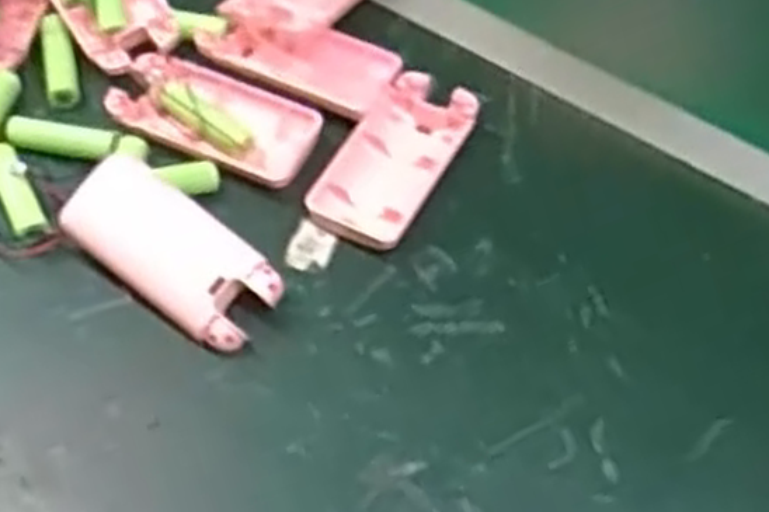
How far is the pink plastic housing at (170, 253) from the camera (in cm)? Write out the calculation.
Opposite edges: (67, 200), (246, 342)
Actual span ≈ 9.7 cm
Span in pixels = √((246 - 67)² + (342 - 200)²) = 228 px
Focal length ≈ 1100 px
Depth = focal length · actual span / span in pixels = 1100 · 9.7 / 228 = 46.8 cm
